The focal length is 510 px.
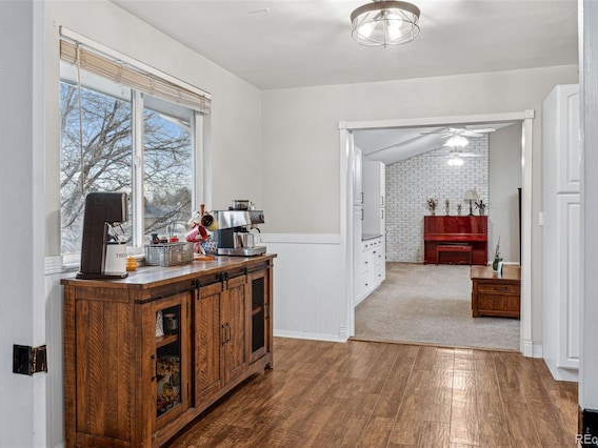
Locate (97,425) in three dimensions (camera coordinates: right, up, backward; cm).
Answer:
(-97, -97, -245)

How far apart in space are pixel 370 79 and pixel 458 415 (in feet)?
9.58

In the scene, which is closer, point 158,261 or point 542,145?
point 158,261

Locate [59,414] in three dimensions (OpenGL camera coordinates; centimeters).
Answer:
(-119, -95, -254)

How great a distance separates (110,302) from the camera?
240 cm

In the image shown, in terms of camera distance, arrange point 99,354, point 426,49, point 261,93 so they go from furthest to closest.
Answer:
point 261,93
point 426,49
point 99,354

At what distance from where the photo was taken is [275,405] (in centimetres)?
315

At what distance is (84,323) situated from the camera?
8.07ft

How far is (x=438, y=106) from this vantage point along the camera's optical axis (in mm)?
4471

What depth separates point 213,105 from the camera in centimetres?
410

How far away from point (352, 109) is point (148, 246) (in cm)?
248

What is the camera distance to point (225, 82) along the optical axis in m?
4.32

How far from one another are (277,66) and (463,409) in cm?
294

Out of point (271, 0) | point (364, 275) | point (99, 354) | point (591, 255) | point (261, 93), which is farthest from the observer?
point (364, 275)

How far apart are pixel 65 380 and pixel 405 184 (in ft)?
34.5

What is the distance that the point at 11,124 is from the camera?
1.16 metres

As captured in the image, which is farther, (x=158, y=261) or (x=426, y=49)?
(x=426, y=49)

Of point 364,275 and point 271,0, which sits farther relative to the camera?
point 364,275

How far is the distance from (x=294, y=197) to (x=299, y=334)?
133 centimetres

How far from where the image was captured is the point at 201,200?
3990mm

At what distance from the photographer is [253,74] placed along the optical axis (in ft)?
14.6

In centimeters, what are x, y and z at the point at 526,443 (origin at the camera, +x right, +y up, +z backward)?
(118, -113, -261)

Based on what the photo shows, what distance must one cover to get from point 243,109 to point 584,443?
4.22m
